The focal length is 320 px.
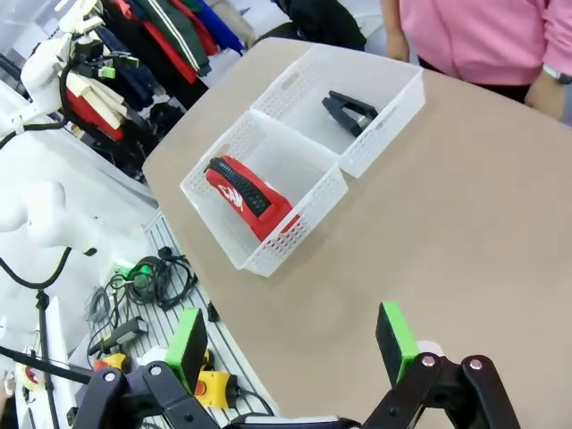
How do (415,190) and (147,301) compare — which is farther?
(147,301)

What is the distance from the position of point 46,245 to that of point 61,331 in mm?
456

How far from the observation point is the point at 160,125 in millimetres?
2910

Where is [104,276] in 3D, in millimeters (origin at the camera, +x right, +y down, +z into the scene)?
(-561, 173, 880)

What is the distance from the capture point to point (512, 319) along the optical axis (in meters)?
0.301

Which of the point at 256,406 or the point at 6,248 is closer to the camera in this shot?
the point at 256,406

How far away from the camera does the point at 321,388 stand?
0.384 metres

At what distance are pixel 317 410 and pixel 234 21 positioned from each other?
372.1 centimetres

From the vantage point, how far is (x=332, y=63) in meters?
0.645

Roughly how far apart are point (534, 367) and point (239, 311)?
0.436m

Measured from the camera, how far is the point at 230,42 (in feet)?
6.126

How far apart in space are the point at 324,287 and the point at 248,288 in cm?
13.6

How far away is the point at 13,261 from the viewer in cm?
126.3

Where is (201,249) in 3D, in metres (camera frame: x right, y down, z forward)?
(-0.169, 0.059, 0.631)

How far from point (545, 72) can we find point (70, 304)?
2201 mm

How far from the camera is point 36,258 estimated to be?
1372 mm

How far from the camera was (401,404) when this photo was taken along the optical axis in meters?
0.074

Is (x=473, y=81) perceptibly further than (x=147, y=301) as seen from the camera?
No

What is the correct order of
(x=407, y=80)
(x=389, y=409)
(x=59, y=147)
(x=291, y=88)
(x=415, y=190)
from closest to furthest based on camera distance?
1. (x=389, y=409)
2. (x=415, y=190)
3. (x=407, y=80)
4. (x=291, y=88)
5. (x=59, y=147)

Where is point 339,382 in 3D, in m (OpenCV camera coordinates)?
(0.067, 0.208, 0.377)

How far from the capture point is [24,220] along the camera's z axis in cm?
65.0

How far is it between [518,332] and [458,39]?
53.3cm

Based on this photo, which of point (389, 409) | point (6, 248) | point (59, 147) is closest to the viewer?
point (389, 409)
